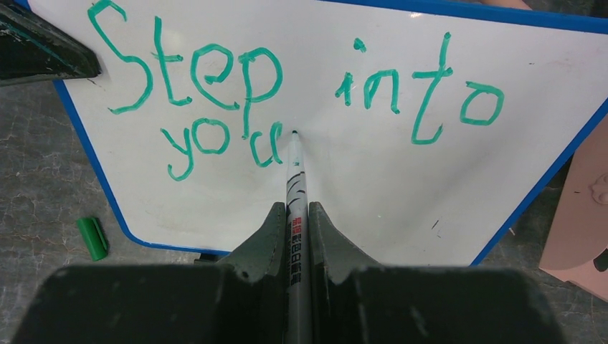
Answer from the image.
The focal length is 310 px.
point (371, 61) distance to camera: 0.15 meters.
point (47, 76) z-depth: 0.16 meters.
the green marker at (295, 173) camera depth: 0.15 meters.
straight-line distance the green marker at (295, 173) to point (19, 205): 0.30 meters.
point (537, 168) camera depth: 0.18 meters.
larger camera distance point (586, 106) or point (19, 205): Point (19, 205).
